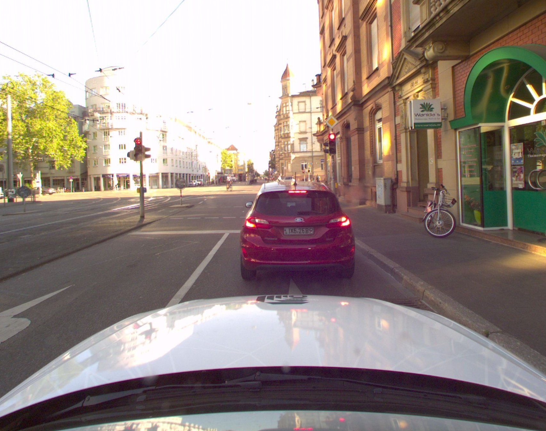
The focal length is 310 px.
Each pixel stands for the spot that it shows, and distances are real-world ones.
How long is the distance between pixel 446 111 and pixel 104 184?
7363cm

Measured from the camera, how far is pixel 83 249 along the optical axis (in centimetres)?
703

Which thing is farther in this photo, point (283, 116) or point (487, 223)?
point (283, 116)

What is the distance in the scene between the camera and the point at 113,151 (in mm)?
61715

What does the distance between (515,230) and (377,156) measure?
750 centimetres

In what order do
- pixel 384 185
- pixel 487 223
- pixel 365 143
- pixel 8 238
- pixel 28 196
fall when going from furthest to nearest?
pixel 28 196
pixel 365 143
pixel 384 185
pixel 8 238
pixel 487 223

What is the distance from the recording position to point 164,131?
220ft

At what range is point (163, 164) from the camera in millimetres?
67303

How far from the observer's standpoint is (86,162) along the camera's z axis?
7158cm

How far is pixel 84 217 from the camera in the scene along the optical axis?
1338 centimetres

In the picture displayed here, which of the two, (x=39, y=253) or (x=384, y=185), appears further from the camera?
(x=384, y=185)

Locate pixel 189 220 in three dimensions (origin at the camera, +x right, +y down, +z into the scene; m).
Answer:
(-3.11, 0.14, 11.69)

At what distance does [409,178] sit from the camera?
9996 millimetres

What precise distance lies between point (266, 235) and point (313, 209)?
0.73m

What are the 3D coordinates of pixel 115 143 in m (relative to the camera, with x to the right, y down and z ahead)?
(-31.52, -14.39, 61.63)

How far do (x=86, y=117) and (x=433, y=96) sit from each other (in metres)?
71.5

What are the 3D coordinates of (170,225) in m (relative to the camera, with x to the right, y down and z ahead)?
(-3.34, 0.29, 10.34)

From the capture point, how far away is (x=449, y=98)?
7.19 m

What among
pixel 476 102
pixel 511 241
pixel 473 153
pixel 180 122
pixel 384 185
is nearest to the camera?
pixel 511 241

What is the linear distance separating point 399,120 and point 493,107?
13.2 feet

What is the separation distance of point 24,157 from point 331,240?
260ft

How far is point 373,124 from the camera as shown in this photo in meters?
13.2

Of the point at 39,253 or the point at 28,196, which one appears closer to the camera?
the point at 39,253
